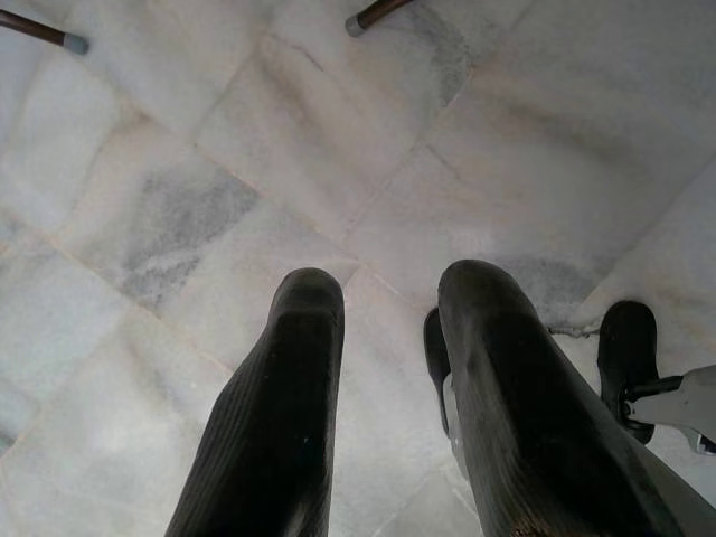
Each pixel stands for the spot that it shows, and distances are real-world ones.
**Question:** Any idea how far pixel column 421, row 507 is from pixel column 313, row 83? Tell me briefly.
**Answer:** Roughly 62.9 centimeters in a straight line.

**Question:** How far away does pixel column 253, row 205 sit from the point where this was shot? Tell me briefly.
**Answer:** 67.0 centimeters from the camera.

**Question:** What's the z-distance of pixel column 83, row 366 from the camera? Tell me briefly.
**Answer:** Around 70.6 centimeters.

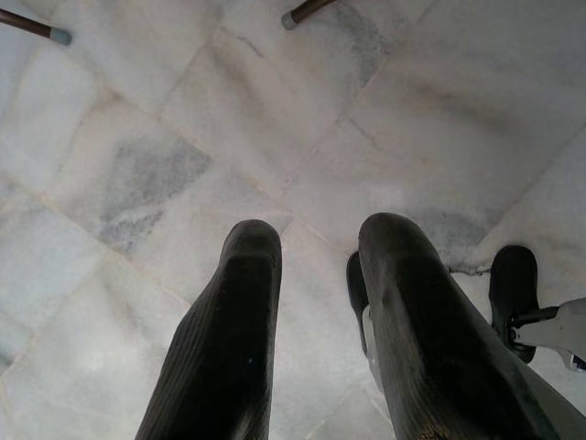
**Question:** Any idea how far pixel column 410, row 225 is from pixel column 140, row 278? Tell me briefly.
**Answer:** Roughly 68.3 centimeters in a straight line.

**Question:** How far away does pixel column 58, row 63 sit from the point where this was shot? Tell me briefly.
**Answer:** 69.5 centimeters from the camera.

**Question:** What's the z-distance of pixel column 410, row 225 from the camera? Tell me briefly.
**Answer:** Around 9.3 centimeters.

